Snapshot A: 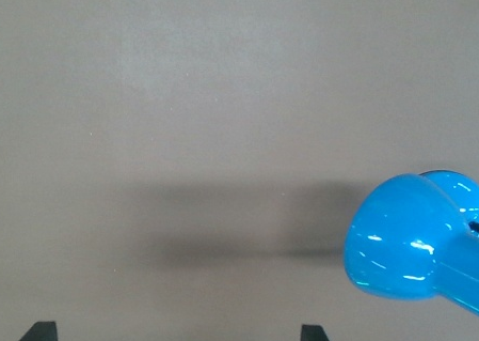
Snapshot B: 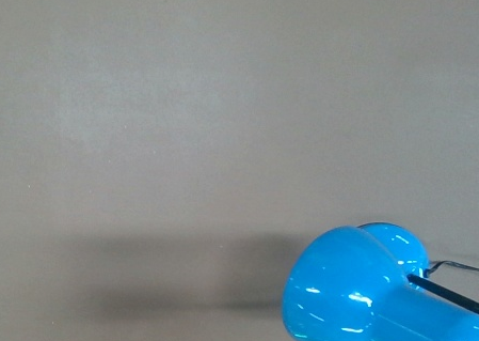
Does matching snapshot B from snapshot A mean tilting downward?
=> no
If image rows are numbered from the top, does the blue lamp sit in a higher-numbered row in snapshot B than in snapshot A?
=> yes
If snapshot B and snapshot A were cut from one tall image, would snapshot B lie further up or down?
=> up
